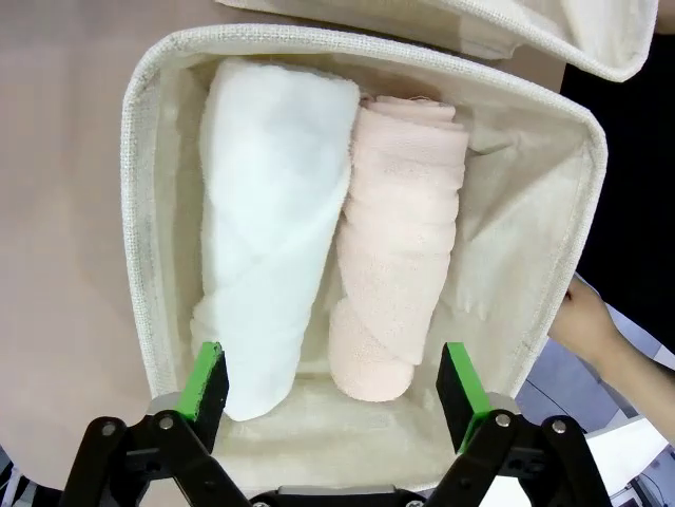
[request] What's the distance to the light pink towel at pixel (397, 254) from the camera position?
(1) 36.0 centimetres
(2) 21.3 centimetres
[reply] (2)
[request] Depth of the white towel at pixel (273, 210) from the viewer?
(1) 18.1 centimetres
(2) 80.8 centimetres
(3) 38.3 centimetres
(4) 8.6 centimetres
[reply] (1)
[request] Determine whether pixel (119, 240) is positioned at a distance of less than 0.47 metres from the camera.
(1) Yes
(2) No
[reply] (1)
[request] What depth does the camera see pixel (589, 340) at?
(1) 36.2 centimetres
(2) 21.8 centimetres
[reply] (1)
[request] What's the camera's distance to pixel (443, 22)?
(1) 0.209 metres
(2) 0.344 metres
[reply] (1)
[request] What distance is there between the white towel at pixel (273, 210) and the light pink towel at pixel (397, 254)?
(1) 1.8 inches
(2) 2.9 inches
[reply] (2)
